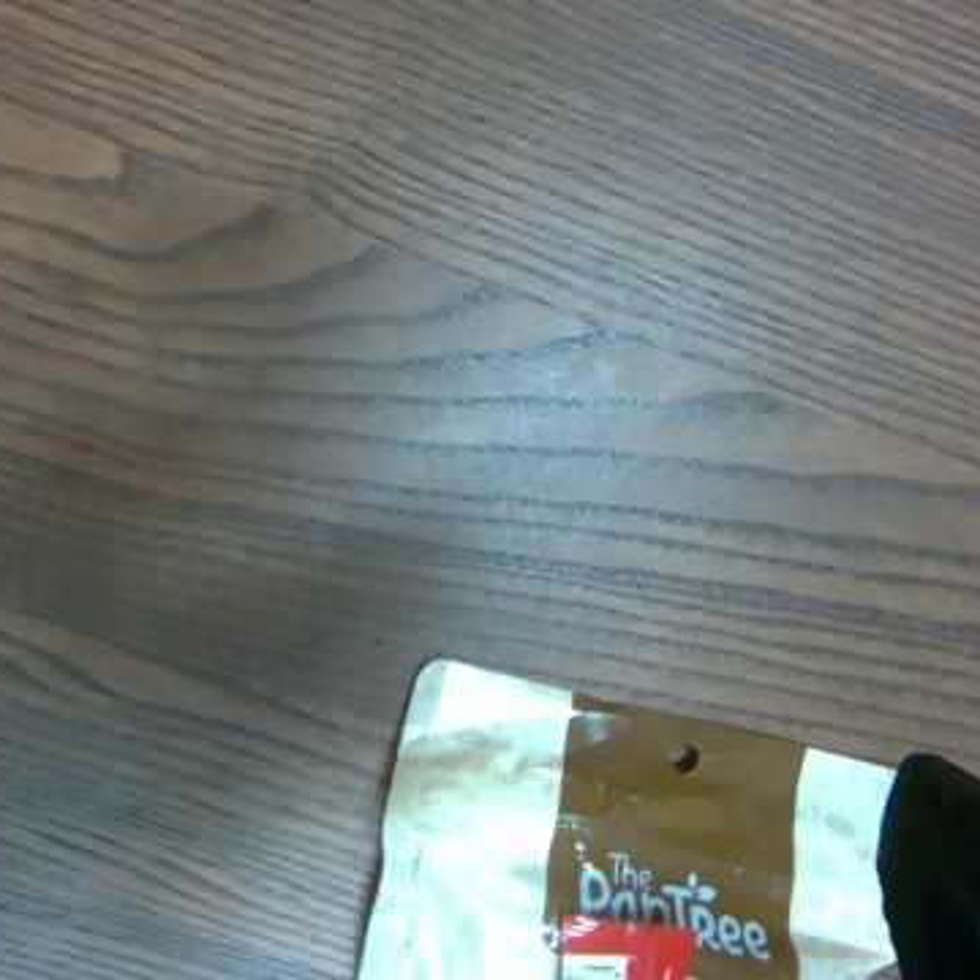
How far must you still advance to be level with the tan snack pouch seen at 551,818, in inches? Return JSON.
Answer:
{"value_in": 4.5}
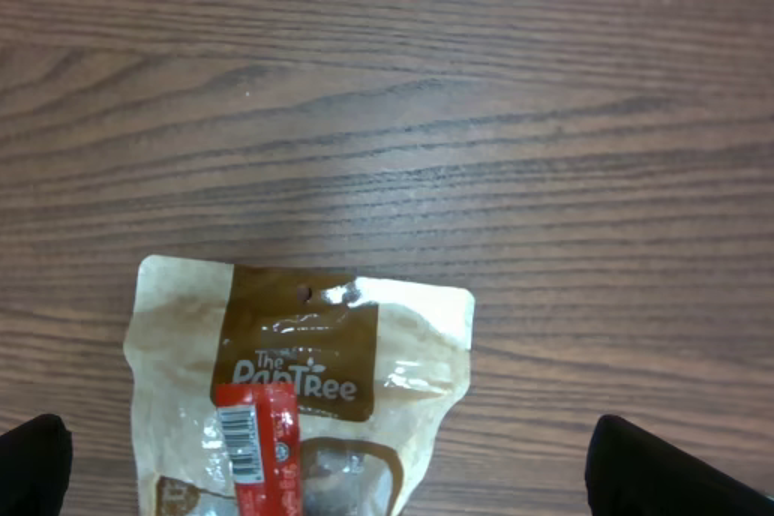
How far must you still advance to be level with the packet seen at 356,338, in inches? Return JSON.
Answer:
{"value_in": 4.5}
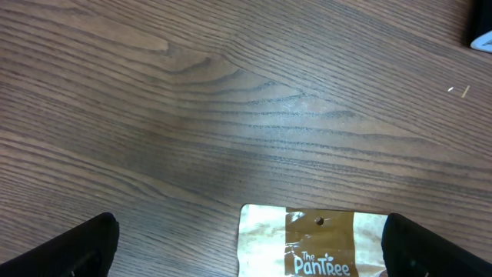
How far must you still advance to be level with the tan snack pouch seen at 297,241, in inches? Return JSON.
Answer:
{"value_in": 4.4}
